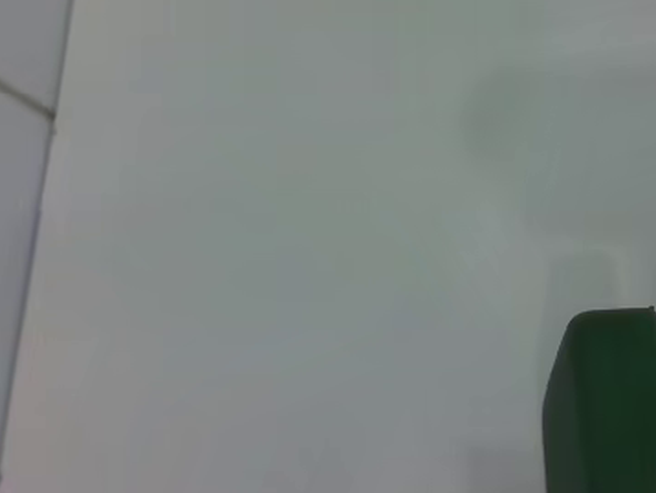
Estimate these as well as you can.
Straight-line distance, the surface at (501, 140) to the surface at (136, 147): 0.150 m.
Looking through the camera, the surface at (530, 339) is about 0.322 m away.
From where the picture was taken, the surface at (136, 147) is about 0.428 m away.
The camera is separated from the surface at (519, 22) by 0.358 m.
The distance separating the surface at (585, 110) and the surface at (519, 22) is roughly 0.042 m.
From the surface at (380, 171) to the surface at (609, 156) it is 0.078 m.
